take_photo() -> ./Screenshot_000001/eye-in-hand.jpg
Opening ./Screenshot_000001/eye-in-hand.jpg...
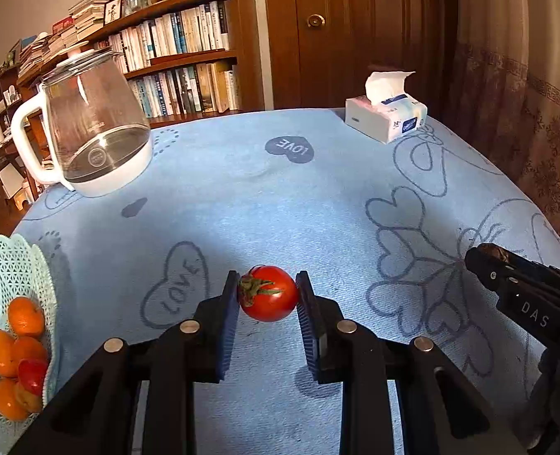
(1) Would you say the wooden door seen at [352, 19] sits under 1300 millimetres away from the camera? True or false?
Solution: true
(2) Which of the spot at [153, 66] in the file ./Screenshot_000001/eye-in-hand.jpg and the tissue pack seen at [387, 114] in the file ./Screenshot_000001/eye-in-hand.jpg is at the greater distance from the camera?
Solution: the spot at [153, 66] in the file ./Screenshot_000001/eye-in-hand.jpg
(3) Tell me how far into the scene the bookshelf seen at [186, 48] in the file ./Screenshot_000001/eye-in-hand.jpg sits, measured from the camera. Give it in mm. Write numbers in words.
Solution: seven hundred eighty-three millimetres
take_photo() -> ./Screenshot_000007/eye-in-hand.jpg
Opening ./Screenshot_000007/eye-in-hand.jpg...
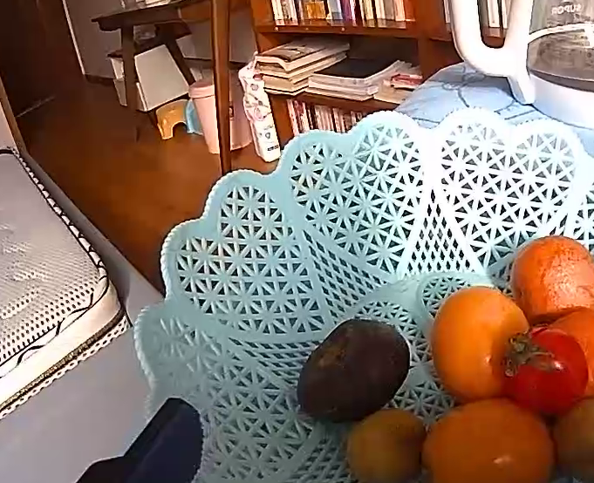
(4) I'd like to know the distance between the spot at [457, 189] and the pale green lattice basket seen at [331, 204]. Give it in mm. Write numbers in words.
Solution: sixty-one millimetres
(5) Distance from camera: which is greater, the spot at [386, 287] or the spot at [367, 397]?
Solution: the spot at [386, 287]
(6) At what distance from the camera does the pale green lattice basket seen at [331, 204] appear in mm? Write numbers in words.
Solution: two hundred fifty-one millimetres
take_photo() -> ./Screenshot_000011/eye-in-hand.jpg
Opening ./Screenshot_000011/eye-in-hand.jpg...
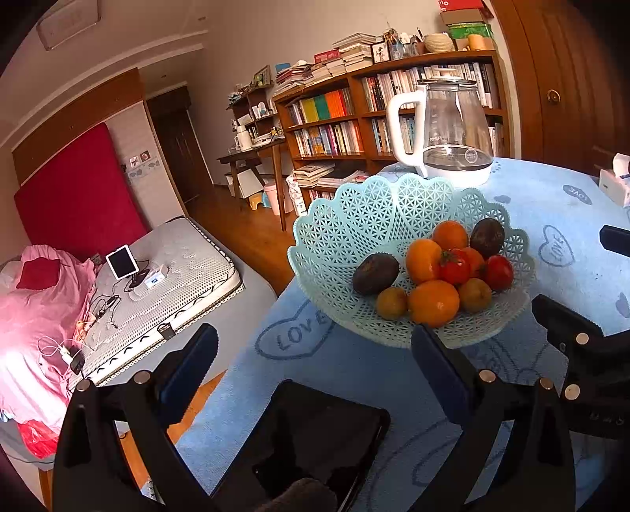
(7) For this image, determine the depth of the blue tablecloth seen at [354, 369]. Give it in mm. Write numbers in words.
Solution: one hundred fifty-seven millimetres
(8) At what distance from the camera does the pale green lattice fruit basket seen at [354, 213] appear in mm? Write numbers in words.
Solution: two hundred sixty-five millimetres
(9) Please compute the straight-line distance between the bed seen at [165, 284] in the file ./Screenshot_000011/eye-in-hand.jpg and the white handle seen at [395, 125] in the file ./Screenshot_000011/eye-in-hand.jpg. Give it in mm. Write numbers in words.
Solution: one thousand one hundred sixty millimetres
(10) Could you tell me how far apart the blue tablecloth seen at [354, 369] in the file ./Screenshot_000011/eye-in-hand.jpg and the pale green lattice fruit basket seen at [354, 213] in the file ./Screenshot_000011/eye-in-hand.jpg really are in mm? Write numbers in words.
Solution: one hundred sixty-nine millimetres
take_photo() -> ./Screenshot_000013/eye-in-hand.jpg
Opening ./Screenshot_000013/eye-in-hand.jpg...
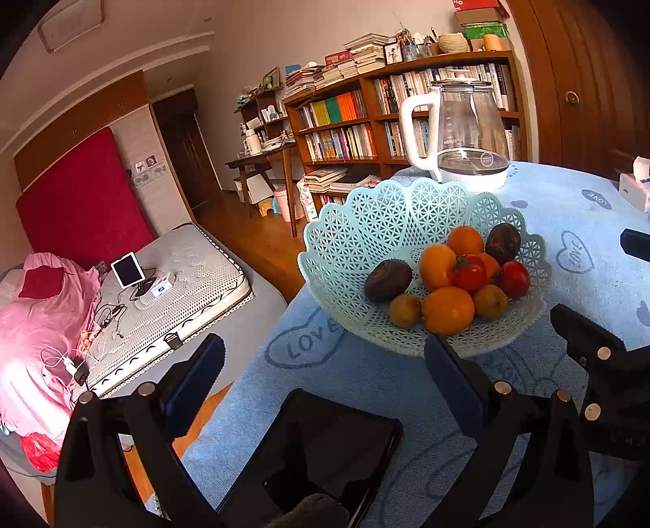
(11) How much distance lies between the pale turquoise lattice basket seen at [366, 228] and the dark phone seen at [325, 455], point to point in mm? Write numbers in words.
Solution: two hundred seventeen millimetres
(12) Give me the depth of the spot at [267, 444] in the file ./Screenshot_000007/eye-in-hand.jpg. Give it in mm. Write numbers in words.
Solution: one hundred seventy-three millimetres
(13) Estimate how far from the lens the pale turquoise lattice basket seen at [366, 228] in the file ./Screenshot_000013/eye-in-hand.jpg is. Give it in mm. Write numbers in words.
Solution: two hundred sixty-four millimetres
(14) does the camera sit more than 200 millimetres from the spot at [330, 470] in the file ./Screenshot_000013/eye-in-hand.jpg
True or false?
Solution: false
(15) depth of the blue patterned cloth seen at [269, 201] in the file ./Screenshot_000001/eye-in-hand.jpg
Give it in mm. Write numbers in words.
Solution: two hundred fifty-eight millimetres
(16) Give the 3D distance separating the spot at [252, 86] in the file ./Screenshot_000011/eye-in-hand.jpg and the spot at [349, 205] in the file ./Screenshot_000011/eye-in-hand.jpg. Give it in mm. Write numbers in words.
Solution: two thousand four hundred seventy-eight millimetres
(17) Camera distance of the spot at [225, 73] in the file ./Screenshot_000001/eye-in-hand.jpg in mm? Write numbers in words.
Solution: eight hundred thirty-five millimetres
